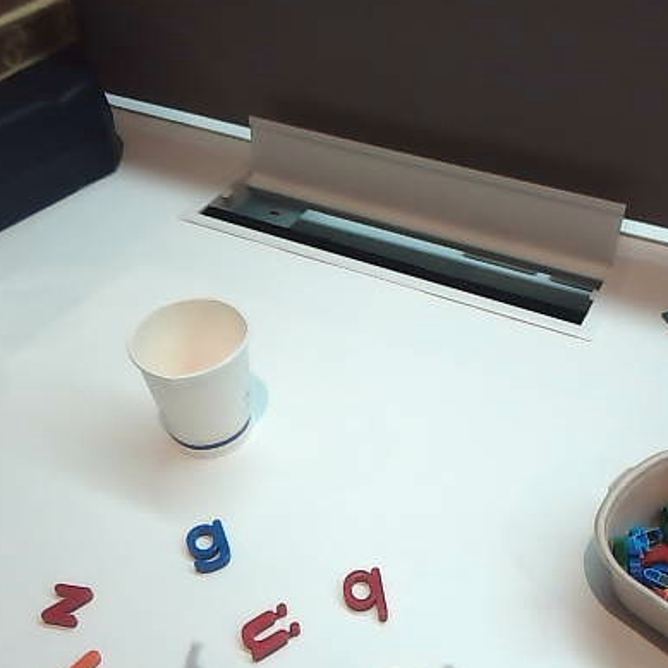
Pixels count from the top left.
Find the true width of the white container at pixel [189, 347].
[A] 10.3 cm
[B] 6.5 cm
B
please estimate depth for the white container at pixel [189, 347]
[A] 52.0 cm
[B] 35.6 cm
A
